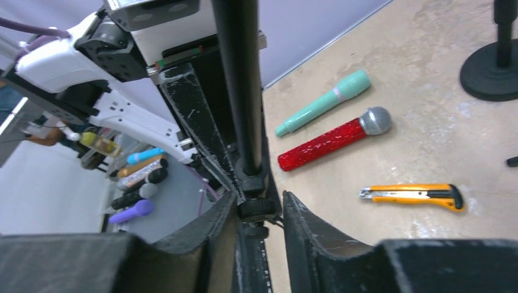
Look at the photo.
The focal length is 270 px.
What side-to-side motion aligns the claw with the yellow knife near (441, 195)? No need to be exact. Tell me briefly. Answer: Close to 0.25m right.
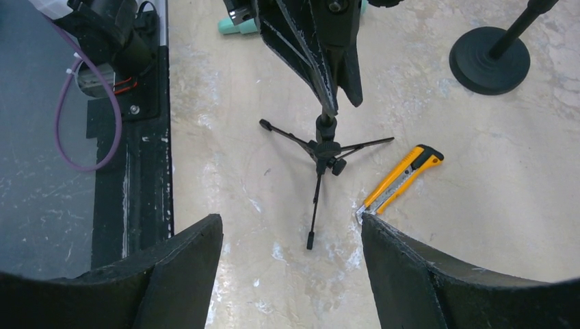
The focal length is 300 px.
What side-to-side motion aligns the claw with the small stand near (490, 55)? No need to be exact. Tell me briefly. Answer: Close to 0.28m right.
